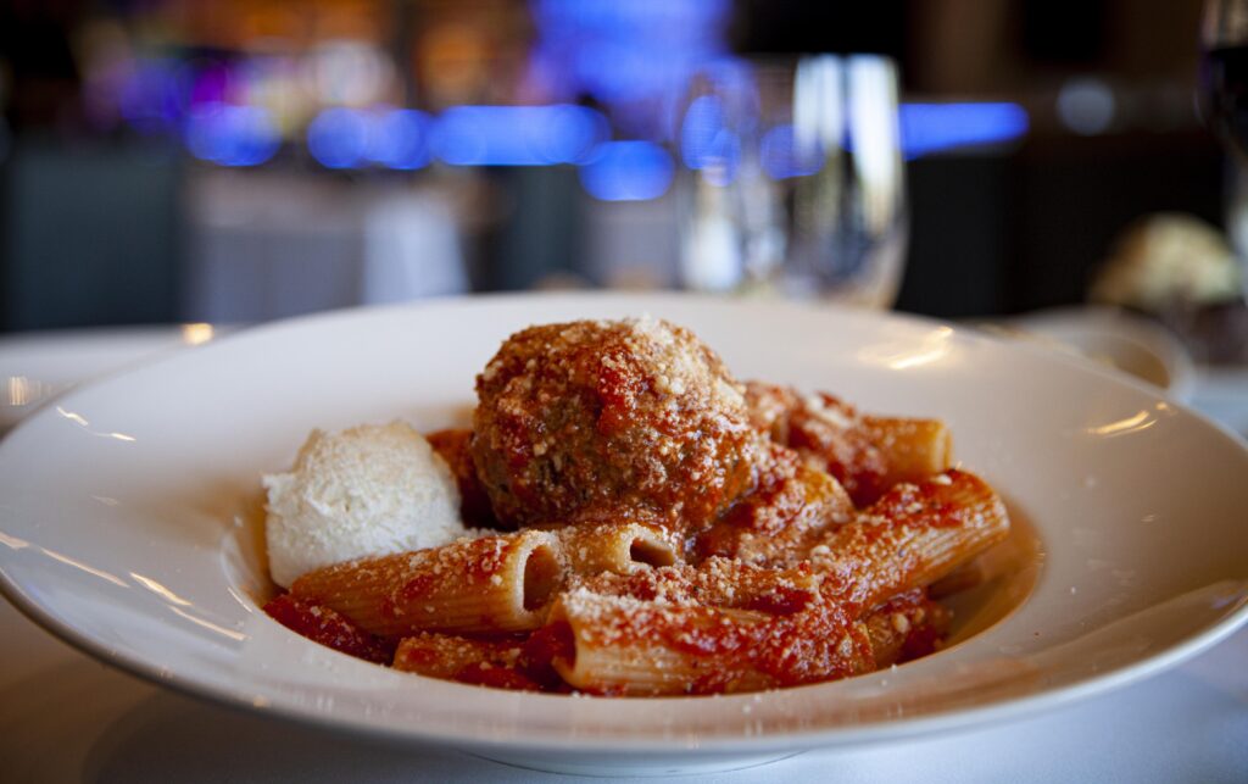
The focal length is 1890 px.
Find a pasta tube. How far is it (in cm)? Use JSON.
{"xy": [703, 630], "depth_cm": 33.1}
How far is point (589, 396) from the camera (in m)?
0.366
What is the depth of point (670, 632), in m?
0.330
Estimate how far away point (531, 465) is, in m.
0.370
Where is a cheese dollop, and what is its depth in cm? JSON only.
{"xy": [358, 500], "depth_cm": 38.2}
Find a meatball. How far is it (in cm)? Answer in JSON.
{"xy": [612, 423], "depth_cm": 36.3}
